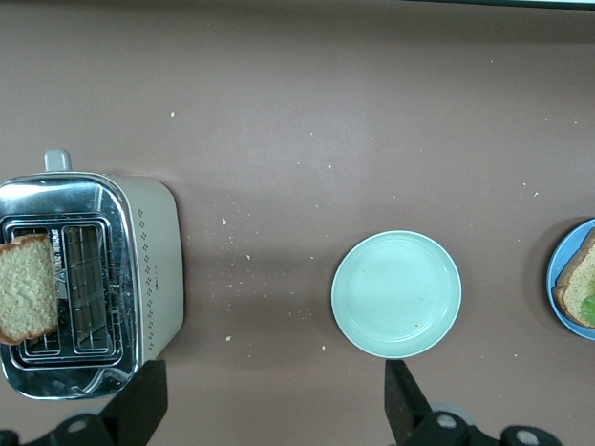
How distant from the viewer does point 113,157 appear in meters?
0.558

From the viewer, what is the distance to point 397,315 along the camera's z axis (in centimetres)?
57.7

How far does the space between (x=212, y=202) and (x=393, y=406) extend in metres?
0.473

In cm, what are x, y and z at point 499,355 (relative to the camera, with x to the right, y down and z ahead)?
(32.6, 21.5, 59.0)

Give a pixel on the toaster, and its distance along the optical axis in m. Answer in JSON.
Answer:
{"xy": [87, 280], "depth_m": 0.415}

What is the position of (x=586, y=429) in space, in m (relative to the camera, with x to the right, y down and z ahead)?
(0.478, 0.341, 0.602)

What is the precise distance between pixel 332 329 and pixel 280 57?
423 mm

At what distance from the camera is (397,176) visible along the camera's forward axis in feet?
1.853

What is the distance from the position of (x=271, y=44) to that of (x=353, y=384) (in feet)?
1.777

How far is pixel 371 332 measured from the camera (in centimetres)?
57.8

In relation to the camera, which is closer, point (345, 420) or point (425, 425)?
point (425, 425)

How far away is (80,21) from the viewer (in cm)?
54.1

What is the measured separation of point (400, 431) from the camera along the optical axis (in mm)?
123

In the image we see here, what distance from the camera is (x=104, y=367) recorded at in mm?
398

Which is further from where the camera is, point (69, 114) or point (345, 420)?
point (345, 420)

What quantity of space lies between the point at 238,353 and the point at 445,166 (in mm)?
436

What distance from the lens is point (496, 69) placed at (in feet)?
1.815

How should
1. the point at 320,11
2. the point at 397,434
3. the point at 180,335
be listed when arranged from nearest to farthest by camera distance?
the point at 397,434
the point at 320,11
the point at 180,335
